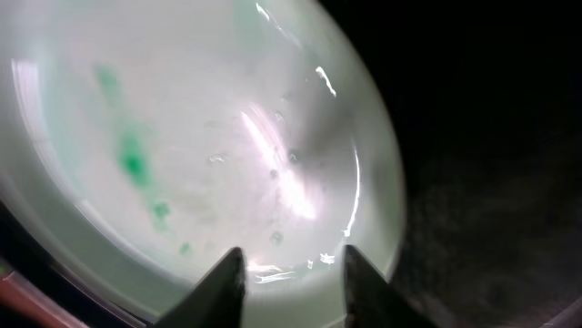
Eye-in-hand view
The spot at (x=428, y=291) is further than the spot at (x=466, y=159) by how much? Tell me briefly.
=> Just about 1.2 inches.
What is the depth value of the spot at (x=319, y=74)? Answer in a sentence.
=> That's 3.8 inches.
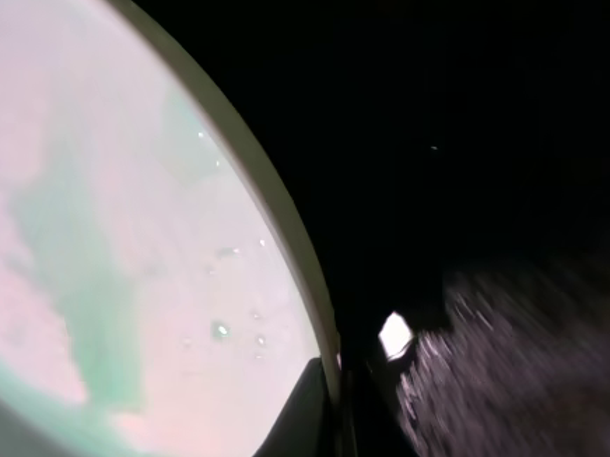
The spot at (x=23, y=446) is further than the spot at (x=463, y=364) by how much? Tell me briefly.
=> Just about 2.4 inches.
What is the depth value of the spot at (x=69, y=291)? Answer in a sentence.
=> That's 5.5 inches.
